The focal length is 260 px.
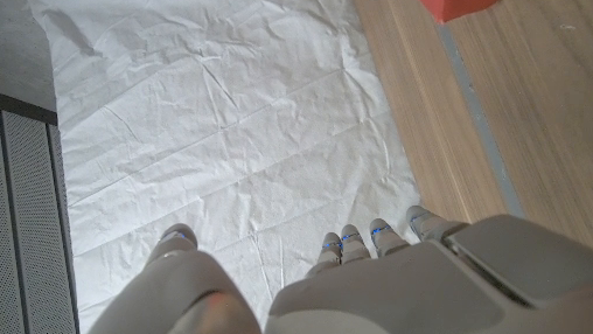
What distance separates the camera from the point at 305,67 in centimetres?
58.2

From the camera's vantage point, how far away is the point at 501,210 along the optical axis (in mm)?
249

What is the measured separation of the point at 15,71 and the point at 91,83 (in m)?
0.830

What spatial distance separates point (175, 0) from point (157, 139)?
0.334 meters

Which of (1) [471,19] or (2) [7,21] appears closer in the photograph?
(1) [471,19]

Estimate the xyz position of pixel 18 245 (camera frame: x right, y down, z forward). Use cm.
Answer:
(-122.9, 32.0, 106.3)

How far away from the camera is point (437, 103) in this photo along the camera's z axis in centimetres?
32.2

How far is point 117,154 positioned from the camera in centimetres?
64.9

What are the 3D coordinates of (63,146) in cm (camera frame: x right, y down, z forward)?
(-64.4, -5.0, 69.7)

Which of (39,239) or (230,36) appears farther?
(39,239)

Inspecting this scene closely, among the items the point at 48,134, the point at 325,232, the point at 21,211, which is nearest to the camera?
the point at 325,232

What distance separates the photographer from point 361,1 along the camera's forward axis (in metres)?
0.525

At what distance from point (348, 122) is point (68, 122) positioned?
759 mm

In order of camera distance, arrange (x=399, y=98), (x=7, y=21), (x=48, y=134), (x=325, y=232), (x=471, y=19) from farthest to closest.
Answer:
(x=48, y=134), (x=7, y=21), (x=325, y=232), (x=399, y=98), (x=471, y=19)

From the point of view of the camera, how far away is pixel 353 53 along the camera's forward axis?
1.855 feet

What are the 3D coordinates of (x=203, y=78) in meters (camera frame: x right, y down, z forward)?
(-0.222, -0.190, 0.631)

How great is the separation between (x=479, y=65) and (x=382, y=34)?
0.256 metres

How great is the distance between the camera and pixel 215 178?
0.579 m

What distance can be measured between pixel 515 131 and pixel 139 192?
68.8 centimetres

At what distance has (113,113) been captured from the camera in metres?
0.677

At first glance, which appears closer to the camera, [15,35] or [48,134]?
[15,35]

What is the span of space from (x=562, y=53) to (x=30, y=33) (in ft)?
4.969

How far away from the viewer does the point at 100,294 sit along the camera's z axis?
22.77 inches
